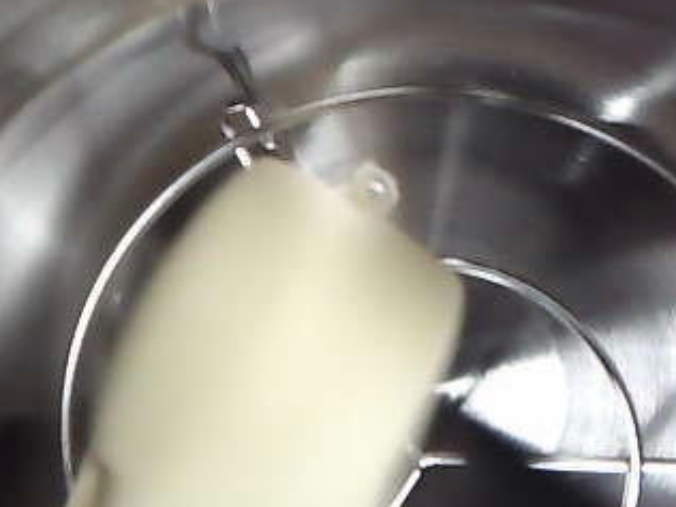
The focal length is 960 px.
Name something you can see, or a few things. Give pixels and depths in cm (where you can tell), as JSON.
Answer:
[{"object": "small steamer", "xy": [469, 95], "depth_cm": 12.7}, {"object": "wire rack", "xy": [606, 413]}, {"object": "smooth bun", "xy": [253, 435], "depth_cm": 10.5}]

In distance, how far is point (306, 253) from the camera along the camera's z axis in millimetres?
105

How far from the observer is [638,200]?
5.22 inches

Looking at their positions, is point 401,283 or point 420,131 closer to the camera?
point 401,283

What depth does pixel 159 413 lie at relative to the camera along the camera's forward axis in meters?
0.106

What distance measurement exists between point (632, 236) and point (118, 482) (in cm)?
7.5

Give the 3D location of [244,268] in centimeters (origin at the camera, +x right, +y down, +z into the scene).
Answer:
(-1.0, 0.2, 10.5)

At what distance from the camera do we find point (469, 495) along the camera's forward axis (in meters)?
0.111

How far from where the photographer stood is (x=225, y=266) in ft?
0.344

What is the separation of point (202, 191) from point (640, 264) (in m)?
0.060

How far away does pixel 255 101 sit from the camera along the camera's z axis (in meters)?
0.121

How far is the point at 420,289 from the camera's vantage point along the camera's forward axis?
109 mm

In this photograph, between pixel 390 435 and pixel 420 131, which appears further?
pixel 420 131

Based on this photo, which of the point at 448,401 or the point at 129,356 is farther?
the point at 448,401

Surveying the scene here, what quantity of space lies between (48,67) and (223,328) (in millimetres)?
33

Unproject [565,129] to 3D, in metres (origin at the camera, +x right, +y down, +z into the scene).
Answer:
(0.030, -0.016, 0.129)

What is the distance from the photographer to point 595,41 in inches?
4.47

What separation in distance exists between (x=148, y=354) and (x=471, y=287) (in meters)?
0.052
